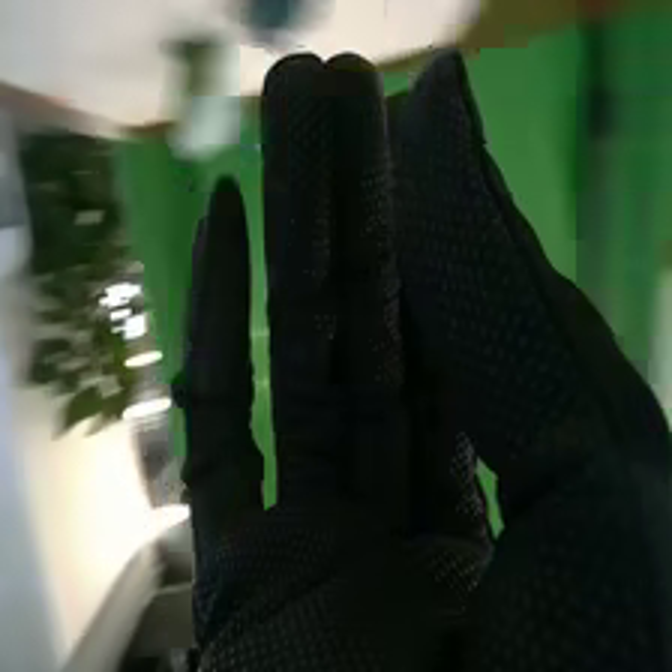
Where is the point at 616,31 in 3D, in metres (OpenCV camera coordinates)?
(0.318, -0.195, 0.385)

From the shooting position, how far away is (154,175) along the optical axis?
1187 mm

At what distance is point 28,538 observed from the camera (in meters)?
2.215

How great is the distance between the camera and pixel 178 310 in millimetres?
1253

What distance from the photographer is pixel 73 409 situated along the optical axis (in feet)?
7.659

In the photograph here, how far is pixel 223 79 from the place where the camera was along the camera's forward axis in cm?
20.5

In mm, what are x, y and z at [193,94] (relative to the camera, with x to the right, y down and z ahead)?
(-85, -79, 198)

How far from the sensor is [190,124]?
0.201 metres

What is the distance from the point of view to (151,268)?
1.214 metres

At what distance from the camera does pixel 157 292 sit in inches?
48.30

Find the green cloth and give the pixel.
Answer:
(532,166)
